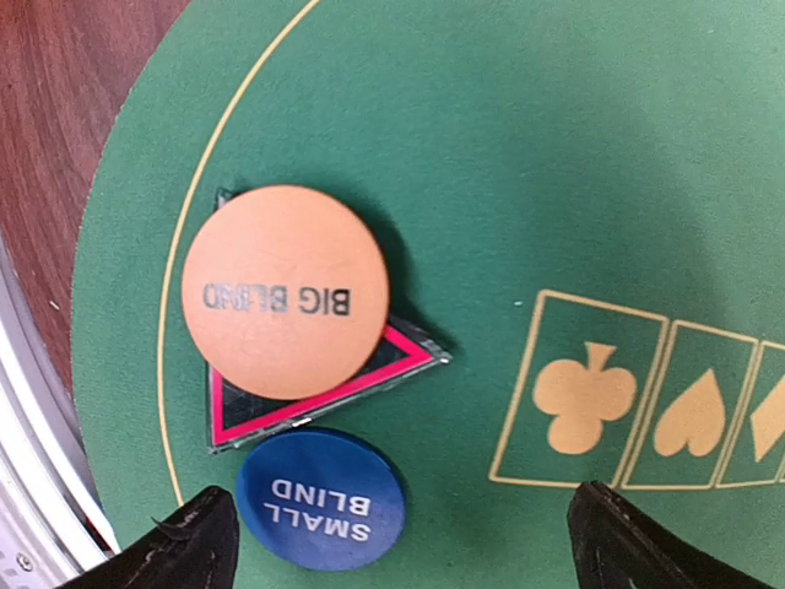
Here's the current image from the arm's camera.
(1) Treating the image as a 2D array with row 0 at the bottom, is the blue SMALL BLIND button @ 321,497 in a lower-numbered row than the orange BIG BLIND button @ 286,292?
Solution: yes
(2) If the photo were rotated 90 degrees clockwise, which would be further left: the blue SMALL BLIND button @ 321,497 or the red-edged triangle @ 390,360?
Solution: the blue SMALL BLIND button
